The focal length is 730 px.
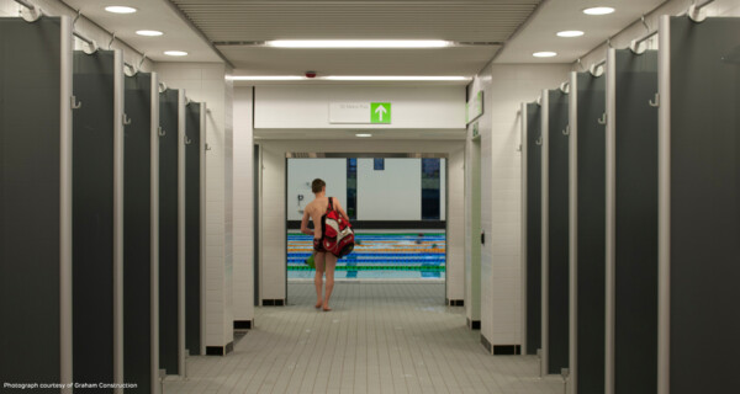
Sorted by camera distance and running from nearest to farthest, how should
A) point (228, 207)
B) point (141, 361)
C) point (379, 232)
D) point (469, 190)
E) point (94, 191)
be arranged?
point (94, 191), point (141, 361), point (228, 207), point (469, 190), point (379, 232)

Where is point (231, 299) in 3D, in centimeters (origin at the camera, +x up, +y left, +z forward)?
(-103, 138, 726)

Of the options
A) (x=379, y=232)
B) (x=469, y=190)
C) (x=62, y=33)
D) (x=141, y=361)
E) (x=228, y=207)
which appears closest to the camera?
(x=62, y=33)

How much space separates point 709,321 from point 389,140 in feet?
23.8

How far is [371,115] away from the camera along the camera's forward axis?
8.97 meters

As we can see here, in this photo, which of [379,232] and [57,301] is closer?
[57,301]

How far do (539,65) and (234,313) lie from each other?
170 inches

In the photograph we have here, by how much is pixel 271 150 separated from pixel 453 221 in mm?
2736

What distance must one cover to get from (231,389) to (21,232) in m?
2.74

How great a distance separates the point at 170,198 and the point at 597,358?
3.29 meters

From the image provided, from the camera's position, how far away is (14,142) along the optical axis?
10.5ft

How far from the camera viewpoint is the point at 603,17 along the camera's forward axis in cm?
522

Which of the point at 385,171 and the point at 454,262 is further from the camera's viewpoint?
the point at 385,171

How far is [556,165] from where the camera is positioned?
561 cm

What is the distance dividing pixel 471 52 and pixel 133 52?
9.97 ft

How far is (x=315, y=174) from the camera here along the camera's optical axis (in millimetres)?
21531

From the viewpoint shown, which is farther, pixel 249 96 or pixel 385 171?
pixel 385 171

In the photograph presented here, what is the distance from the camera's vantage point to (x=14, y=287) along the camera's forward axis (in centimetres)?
322

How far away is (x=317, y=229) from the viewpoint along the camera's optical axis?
9977mm

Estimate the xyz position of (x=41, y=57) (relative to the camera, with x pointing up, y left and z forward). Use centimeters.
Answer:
(61, 144, 319)

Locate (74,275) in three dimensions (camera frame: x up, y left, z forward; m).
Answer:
(-0.40, 1.50, 3.70)

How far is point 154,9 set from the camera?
197 inches

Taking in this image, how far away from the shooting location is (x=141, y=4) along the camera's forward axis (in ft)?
15.9
